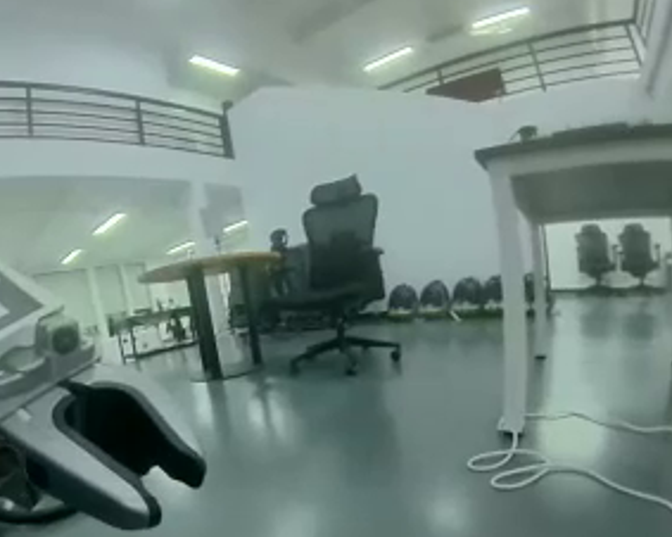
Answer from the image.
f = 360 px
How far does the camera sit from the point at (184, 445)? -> ~0.17 meters
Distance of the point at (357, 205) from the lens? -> ~2.27 meters
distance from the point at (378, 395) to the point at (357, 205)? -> ~1.23 meters
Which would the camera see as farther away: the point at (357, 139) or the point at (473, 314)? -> The point at (357, 139)
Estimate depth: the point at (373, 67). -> ~5.75 meters
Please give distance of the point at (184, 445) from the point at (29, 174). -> ~4.29 meters
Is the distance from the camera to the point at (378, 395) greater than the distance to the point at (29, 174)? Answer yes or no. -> No
